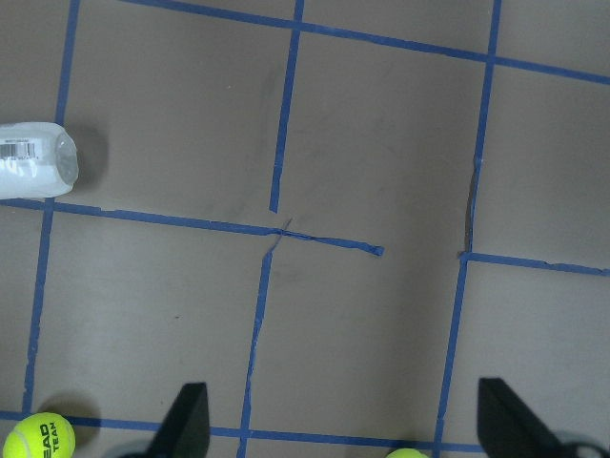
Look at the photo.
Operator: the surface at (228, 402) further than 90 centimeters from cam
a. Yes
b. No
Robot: b.
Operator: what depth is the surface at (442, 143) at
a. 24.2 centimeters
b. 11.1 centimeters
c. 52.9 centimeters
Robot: c.
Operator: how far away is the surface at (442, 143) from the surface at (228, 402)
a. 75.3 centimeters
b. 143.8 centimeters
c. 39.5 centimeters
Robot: c.
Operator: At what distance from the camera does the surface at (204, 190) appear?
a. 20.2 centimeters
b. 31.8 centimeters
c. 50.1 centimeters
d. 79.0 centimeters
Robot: c.
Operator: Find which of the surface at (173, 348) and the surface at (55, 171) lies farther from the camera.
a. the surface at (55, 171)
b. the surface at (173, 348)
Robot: b.
